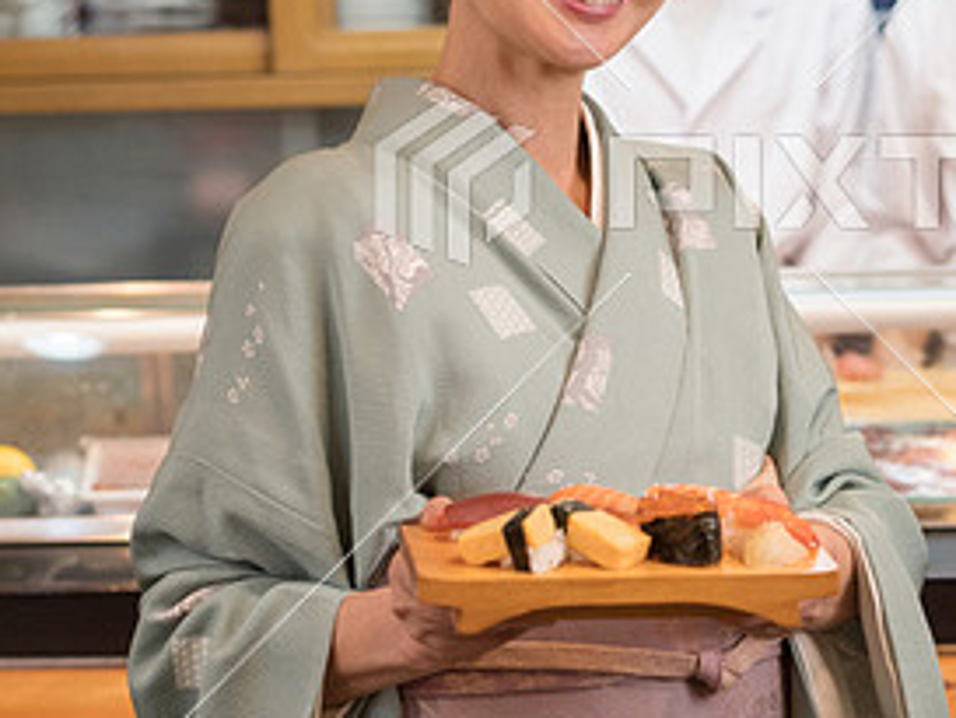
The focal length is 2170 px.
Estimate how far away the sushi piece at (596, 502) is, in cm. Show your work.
Edge pixels: (548, 497), (638, 517)
Physical size ≈ 5.5 cm
Size in pixels = √((638 - 548)² + (517 - 497)²) = 92 px
Depth = focal length × physical size / size in pixels = 2170 × 5.5 / 92 = 129.7 cm
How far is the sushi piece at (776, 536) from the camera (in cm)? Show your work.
Edge pixels: (723, 542), (818, 542)
Physical size ≈ 5.6 cm
Size in pixels = 818 - 723 = 95 px
Depth = focal length × physical size / size in pixels = 2170 × 5.6 / 95 = 127.9 cm
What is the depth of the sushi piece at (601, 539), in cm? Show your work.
Edge pixels: (564, 532), (648, 548)
Physical size ≈ 4.9 cm
Size in pixels = √((648 - 564)² + (548 - 532)²) = 86 px
Depth = focal length × physical size / size in pixels = 2170 × 4.9 / 86 = 123.6 cm
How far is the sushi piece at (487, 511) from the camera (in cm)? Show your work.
Edge pixels: (422, 520), (539, 503)
Physical size ≈ 7.0 cm
Size in pixels = √((539 - 422)² + (520 - 503)²) = 118 px
Depth = focal length × physical size / size in pixels = 2170 × 7.0 / 118 = 128.7 cm
